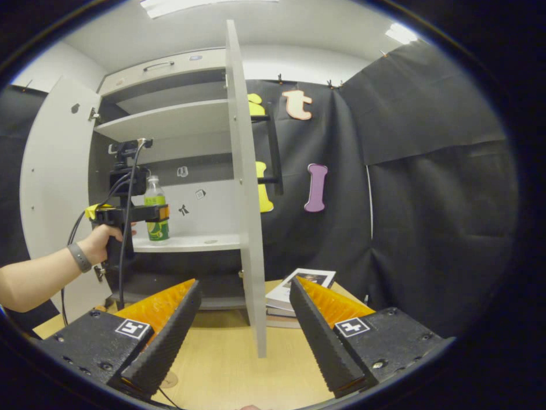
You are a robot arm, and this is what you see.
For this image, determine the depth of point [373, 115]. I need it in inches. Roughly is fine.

33 in

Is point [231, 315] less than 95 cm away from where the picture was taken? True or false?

true

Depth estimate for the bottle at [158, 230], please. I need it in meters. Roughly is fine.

0.47 m

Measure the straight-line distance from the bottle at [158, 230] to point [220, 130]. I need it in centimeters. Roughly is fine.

50 cm

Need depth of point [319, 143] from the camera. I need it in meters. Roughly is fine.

0.98 m

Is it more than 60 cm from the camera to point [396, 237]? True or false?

true

